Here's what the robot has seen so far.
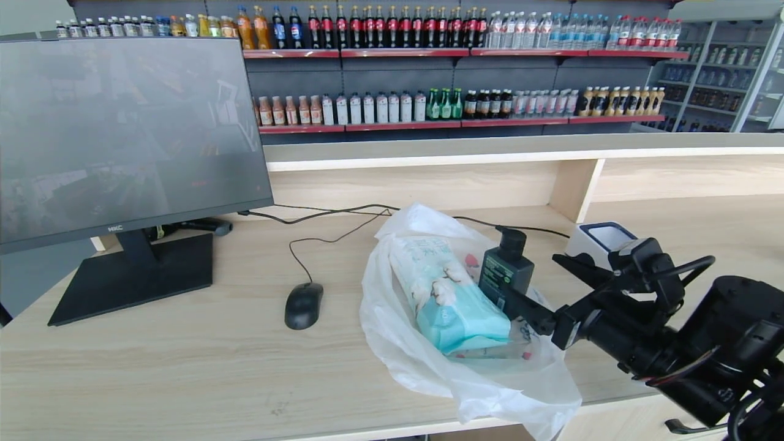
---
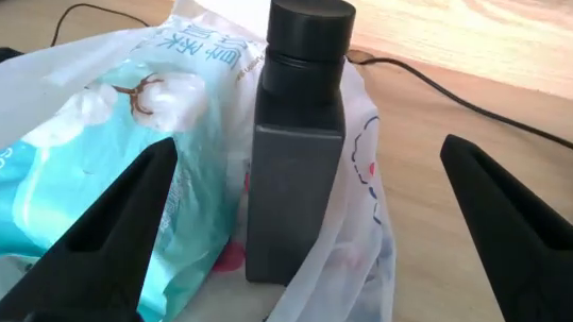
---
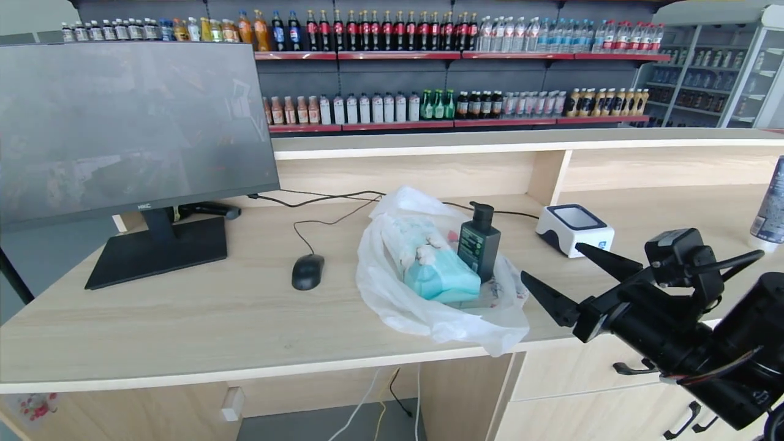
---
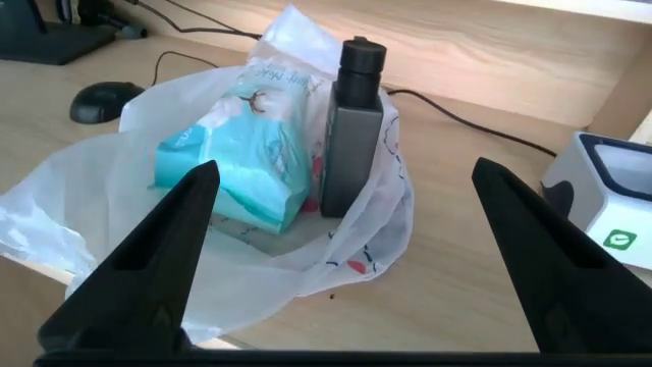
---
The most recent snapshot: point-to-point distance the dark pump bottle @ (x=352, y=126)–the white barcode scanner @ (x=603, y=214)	220 mm.
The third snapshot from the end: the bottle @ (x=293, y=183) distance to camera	133 mm.
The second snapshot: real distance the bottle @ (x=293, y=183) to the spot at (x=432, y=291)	125 mm.
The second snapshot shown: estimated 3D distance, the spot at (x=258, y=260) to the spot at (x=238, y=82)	97 mm.
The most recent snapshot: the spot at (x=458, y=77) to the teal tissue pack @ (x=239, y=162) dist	472 mm.
